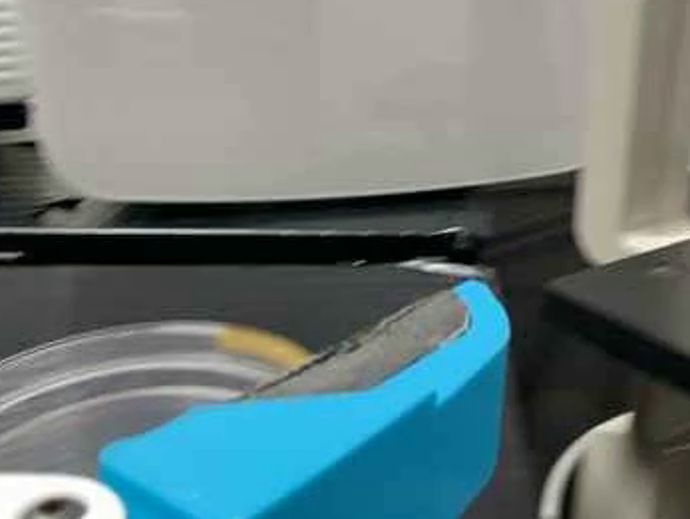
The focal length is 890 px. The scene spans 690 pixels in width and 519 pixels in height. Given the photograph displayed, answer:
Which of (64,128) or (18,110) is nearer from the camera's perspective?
(64,128)

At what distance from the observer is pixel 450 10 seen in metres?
0.40

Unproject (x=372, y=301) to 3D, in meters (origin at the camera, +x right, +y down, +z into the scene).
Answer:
(0.010, 0.014, 0.311)

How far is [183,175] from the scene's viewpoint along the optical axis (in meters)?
0.41

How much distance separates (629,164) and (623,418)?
0.09m

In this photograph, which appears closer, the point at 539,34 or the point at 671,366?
the point at 671,366

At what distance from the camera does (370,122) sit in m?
0.41

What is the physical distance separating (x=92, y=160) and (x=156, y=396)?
0.595ft

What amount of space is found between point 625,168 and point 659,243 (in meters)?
0.03

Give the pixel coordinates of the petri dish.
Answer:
(48, 392)

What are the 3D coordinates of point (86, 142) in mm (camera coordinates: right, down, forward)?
(-112, -51, 392)

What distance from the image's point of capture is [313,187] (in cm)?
41.9

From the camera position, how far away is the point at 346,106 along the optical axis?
1.337 ft

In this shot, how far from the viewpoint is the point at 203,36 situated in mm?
384

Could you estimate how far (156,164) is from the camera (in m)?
0.40

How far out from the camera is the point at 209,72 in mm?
391

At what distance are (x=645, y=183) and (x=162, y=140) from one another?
20.6cm
